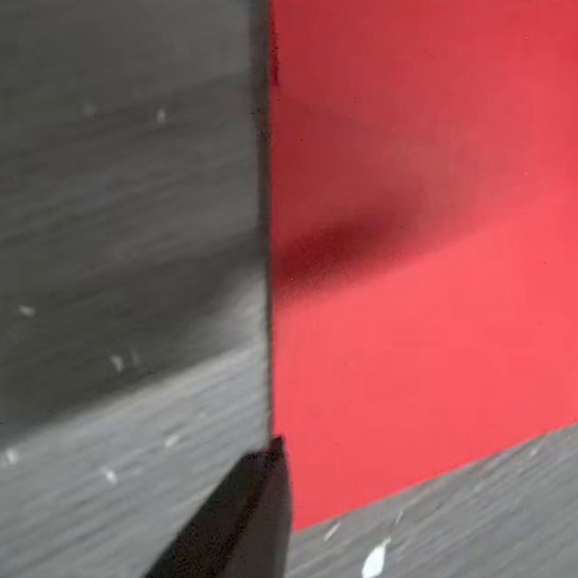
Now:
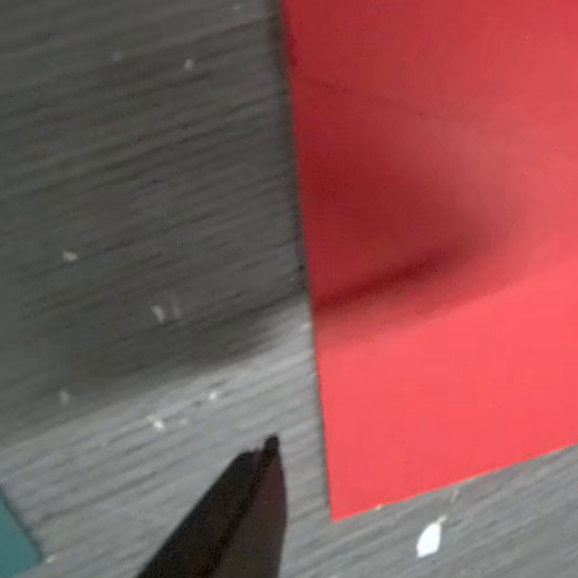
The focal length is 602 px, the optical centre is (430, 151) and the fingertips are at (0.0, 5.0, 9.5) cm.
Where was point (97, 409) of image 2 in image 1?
[47, 464]
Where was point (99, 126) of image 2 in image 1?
[65, 178]
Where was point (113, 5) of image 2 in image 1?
[87, 60]
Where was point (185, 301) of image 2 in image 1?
[145, 348]
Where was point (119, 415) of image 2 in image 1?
[70, 469]
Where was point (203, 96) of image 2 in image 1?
[174, 146]
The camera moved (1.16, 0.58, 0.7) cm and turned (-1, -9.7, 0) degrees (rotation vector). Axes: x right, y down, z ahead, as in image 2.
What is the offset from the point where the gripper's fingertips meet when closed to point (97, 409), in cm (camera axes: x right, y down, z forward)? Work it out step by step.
Same point in image 1: (47, 464)
Lens distortion: small
Corrected for the turn = (47, 464) rotated by (1, 9.7, 0) degrees = (180, 425)
Shift in x = 180 - 97 = 83 px
Pixels from centre = 180 - 430 = -250 px
Depth = (focal length * move right - pixels from centre * move ahead) / shift = (602 * 1.16 - (-250) * 0.7) / 83 = (698.32 - (-175)) / 83 = 873.32 / 83 = 10.5 cm
Right of the camera: about -5.8 cm
Down from the camera: about 4.2 cm
From the fingertips = (right, down, depth) - fingertips = (-5.8, 4.2, 10.5) - (0.0, 5.0, 9.5) = (-5.8, -0.8, 1.0) cm
If I closed now, would that point be between the fingertips? no
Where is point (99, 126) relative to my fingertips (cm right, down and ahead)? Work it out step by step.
Same point in image 1: (65, 178)
Lens distortion: small
Corrected for the turn = (65, 178) rotated by (1, 9.7, 0) degrees = (193, 166)
Shift in x = 193 - 99 = 94 px
Pixels from centre = 193 - 430 = -237 px
Depth = (focal length * move right - pixels from centre * move ahead) / shift = (602 * 1.16 - (-237) * 0.7) / 94 = (698.32 - (-165.9)) / 94 = 864.22 / 94 = 9.2 cm
Right of the camera = (x - centre x) * depth / focal length = (99 - 430) * 9.2 / 602 = -5.1 cm
Down from the camera = (y - centre y) * depth / focal length = (126 - 151) * 9.2 / 602 = -0.4 cm
From the fingertips = (right, down, depth) - fingertips = (-5.1, -0.4, 9.2) - (0.0, 5.0, 9.5) = (-5.1, -5.4, -0.3) cm
If I closed now, would that point be between the fingertips? no
